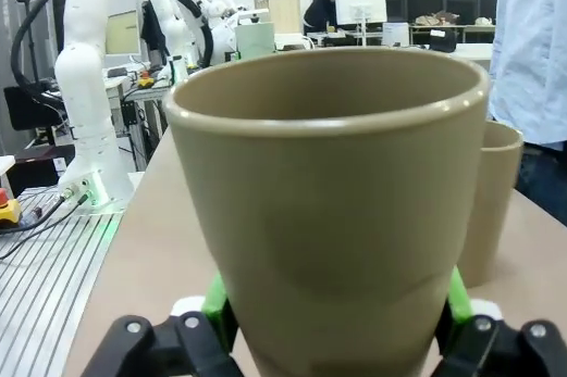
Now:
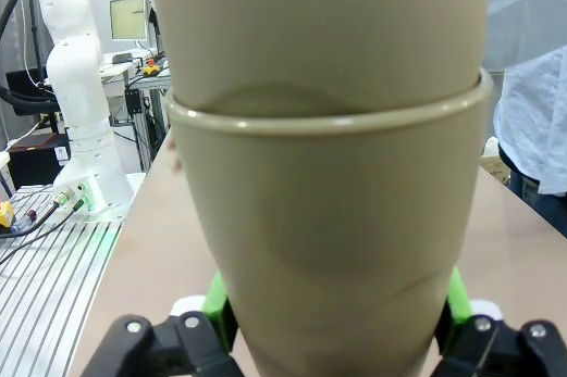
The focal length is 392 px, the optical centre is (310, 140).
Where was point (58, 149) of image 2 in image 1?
[56, 160]
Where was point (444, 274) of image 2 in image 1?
on the gripper
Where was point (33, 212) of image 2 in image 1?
[39, 209]
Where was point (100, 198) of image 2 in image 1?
[103, 193]
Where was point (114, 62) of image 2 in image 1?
[110, 76]
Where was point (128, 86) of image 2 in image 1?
[124, 98]
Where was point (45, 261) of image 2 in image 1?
[52, 251]
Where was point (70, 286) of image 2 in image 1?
[76, 270]
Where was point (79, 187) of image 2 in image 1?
[84, 183]
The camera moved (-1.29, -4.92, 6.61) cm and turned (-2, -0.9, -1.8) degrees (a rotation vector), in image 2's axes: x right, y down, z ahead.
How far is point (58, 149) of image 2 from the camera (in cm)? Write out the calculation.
Match in image 1: (56, 160)
Lens distortion: too large to triangulate
Depth ≈ 191.9 cm
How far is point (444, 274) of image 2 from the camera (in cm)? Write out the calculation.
Match in image 1: it moves with the camera, so can't triangulate
Depth ≈ 8.8 cm
